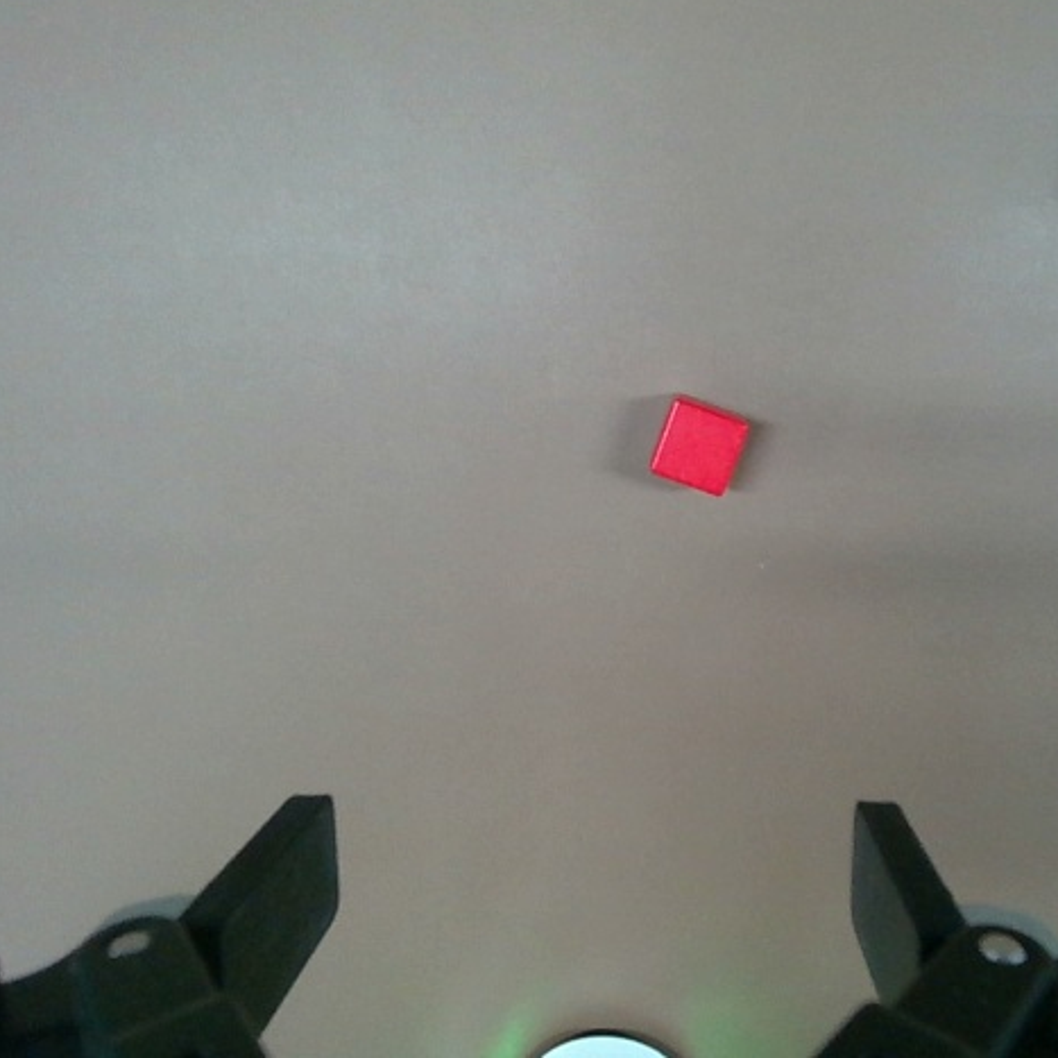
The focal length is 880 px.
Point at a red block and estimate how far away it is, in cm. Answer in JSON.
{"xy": [701, 440], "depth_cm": 55.5}
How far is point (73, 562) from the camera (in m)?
0.634
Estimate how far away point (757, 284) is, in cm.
57.8
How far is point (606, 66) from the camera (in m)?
0.552
